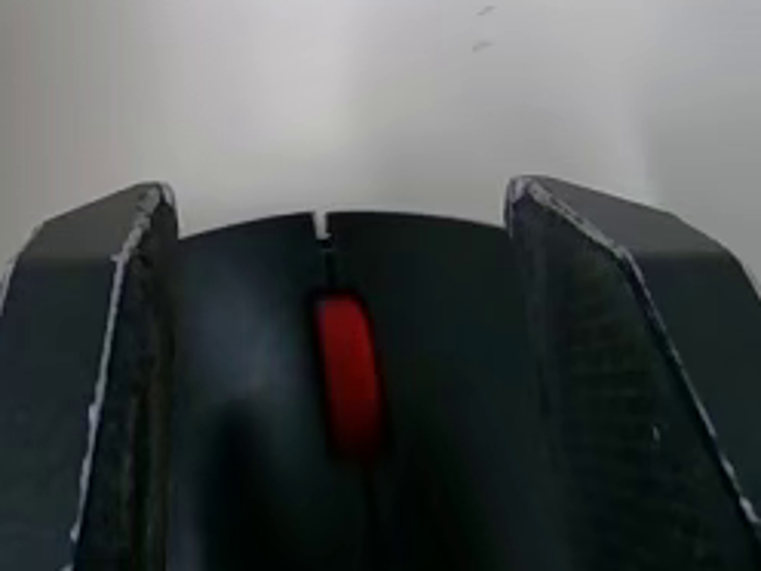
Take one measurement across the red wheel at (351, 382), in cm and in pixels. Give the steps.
Actual span ≈ 1.6 cm
Opposite edges: (339, 291), (362, 459)
Apparent span = sqrt((362 - 339)^2 + (459 - 291)^2) = 170 px
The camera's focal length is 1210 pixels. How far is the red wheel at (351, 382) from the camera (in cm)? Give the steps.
Distance from the camera = focal length * actual span / apparent span = 1210 * 1.6 / 170 = 11.4 cm
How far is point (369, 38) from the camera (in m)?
0.151
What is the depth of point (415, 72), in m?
0.149
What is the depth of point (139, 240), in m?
0.081
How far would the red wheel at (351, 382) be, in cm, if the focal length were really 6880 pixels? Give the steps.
Distance from the camera = focal length * actual span / apparent span = 6880 * 1.6 / 170 = 64.8 cm
